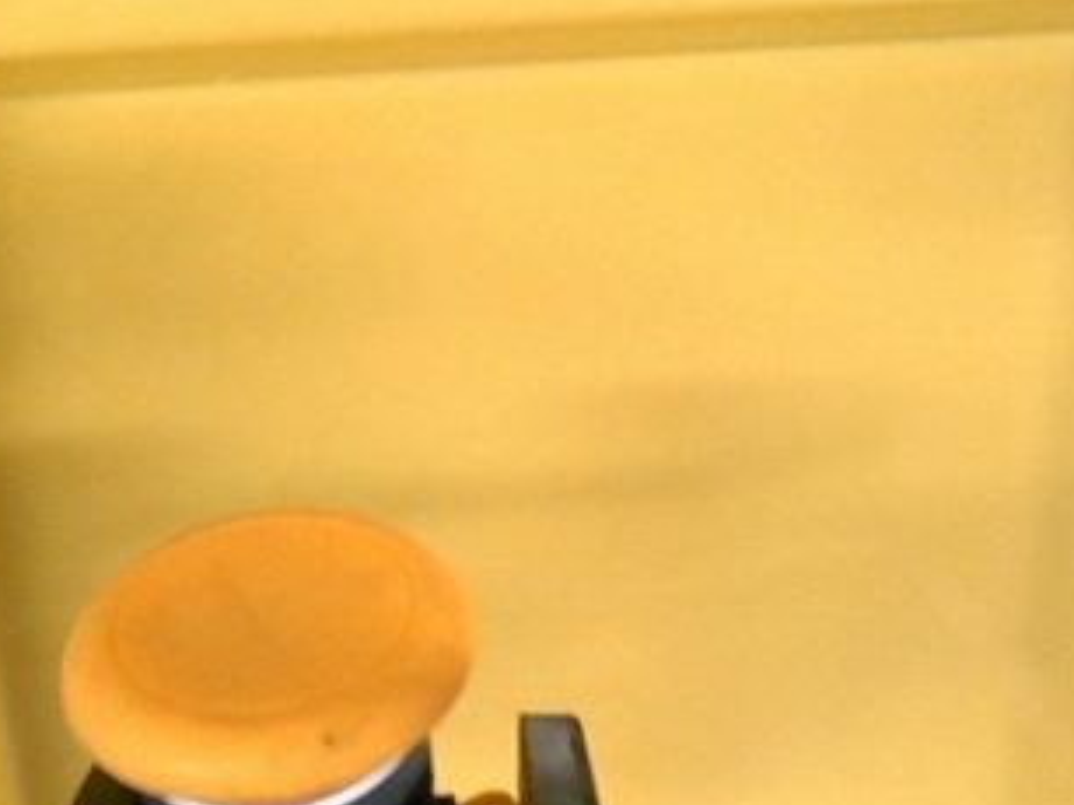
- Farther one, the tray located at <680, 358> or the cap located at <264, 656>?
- the tray
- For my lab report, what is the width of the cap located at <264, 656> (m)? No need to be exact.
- about 0.04 m
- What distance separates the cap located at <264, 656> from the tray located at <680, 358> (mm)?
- about 121 mm
